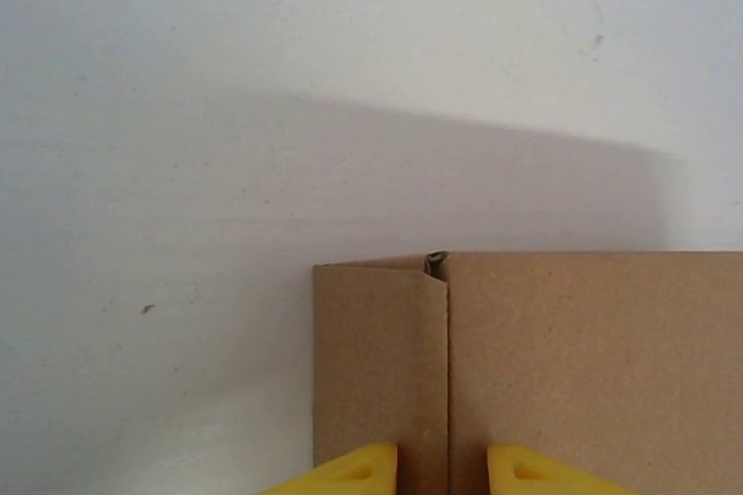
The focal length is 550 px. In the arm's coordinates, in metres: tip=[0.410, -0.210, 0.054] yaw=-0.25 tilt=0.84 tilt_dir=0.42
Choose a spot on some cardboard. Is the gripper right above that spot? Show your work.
Cardboard: pixel (650, 371)
Going straight down, the gripper lands at: (451, 470)
Gap right in the image ≈ 0.049 m
Gap up in the image ≈ 0.013 m
Image right, in the arm's axes = (cos(yaw), sin(yaw)) = (cos(-0.25), sin(-0.25)) = (0.969, -0.247)
Image up, in the arm's axes = (-sin(yaw), cos(yaw)) = (0.247, 0.969)
Move = gap right × image right + gap up × image up = 0.049 × (0.969, -0.247) + 0.013 × (0.247, 0.969) = (0.051, 0.000) m
Target = tip + move = (0.410, -0.210) + (0.051, 0.000) = (0.461, -0.210) m
Distance to move = √(0.051² + 0.000²) = 0.051 m
Lined up (within 0.02 m)? 0.051 ≥ 0.02, so no
